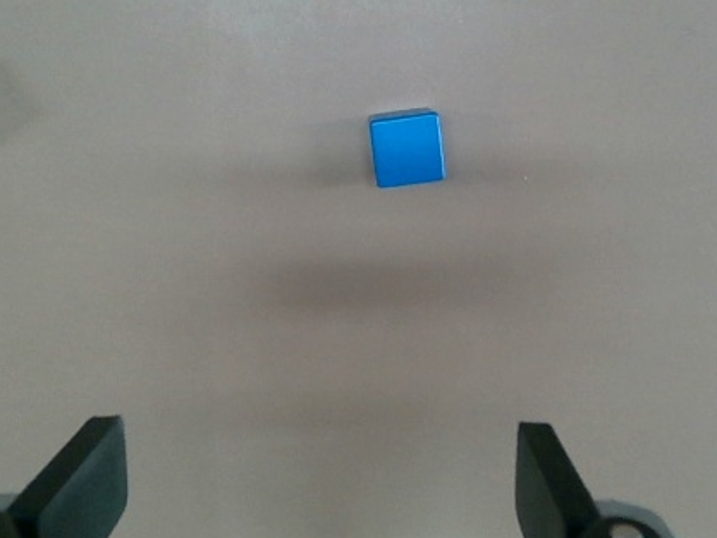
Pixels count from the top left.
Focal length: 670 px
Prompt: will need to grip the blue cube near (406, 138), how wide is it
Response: ~1.9 in.

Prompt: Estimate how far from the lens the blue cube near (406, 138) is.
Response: ~18.8 in.

